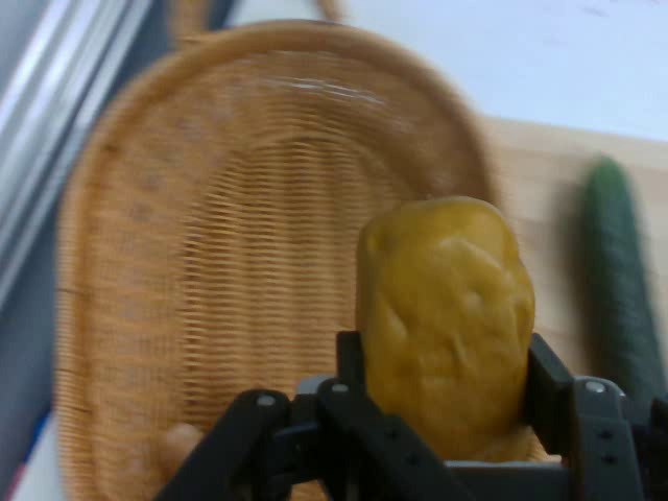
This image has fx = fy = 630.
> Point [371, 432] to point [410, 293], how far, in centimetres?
4.3 cm.
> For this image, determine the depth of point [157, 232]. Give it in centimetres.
43.2 cm.
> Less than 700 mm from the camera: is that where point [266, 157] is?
Yes.
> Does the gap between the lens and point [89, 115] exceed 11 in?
Yes.
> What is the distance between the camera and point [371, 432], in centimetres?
11.1 cm.
